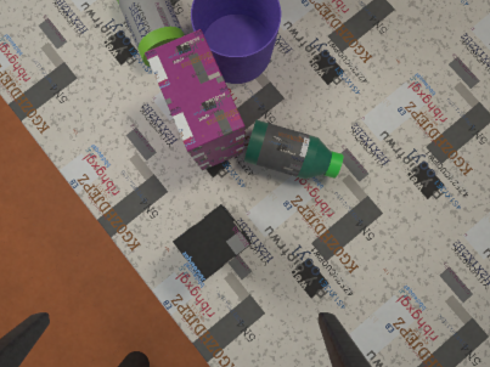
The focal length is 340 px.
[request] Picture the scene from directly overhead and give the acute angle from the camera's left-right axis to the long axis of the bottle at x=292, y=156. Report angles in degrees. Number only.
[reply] 16
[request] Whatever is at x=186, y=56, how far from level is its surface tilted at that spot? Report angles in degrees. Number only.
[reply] 0
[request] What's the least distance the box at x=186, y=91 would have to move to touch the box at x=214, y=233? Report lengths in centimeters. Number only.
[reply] 5.4
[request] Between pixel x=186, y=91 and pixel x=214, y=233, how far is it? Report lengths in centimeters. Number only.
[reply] 13.0
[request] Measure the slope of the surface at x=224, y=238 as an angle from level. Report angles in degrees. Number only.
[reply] 0
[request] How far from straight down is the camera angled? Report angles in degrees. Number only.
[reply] 6
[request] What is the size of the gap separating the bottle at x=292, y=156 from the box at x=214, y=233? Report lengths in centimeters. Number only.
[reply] 5.8
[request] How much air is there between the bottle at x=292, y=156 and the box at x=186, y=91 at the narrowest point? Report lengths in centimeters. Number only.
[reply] 0.5
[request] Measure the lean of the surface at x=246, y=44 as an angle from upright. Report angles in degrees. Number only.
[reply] 90
